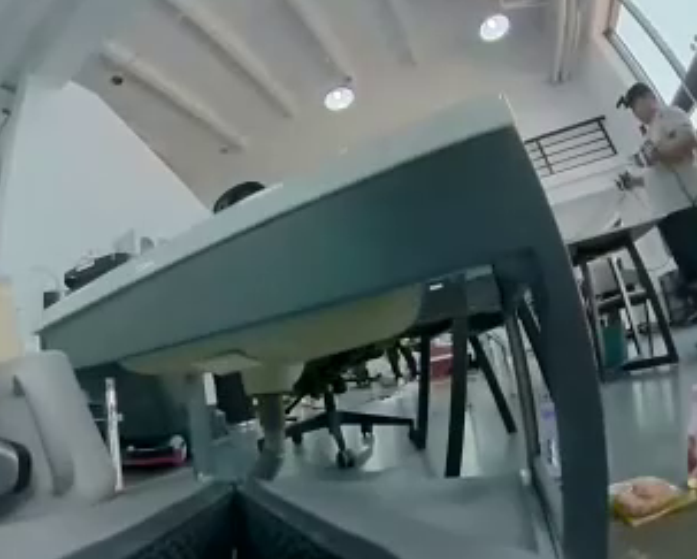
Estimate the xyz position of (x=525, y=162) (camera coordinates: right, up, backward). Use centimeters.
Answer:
(11.4, 7.4, -21.9)

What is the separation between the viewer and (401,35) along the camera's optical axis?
235.18 inches

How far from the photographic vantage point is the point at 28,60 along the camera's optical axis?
1.502 metres

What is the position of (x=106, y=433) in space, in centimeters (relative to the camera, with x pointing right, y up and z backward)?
(-73.8, -48.8, -84.8)

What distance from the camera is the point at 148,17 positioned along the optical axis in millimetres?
4069

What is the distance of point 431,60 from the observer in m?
6.594

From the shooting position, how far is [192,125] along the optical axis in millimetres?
6356

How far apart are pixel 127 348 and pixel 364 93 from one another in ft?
25.752

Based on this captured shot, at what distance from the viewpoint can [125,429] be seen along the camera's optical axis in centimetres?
113.5

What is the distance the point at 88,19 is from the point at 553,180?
20.781ft

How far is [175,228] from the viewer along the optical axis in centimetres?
368.1

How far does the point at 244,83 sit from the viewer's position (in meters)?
6.096

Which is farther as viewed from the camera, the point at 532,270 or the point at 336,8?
the point at 336,8

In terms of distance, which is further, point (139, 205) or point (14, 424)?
point (139, 205)

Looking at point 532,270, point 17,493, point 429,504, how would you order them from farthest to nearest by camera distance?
point 429,504
point 532,270
point 17,493

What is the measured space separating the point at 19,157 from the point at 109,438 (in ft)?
5.331

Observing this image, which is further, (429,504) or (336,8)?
(336,8)

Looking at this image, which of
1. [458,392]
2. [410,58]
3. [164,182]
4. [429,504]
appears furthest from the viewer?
[410,58]

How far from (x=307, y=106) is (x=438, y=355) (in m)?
5.591

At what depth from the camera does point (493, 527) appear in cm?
32.7

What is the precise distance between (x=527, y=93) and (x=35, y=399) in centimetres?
765.8

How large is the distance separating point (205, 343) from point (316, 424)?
114.0 centimetres

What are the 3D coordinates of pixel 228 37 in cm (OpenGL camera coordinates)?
(-171.7, 405.0, -497.8)
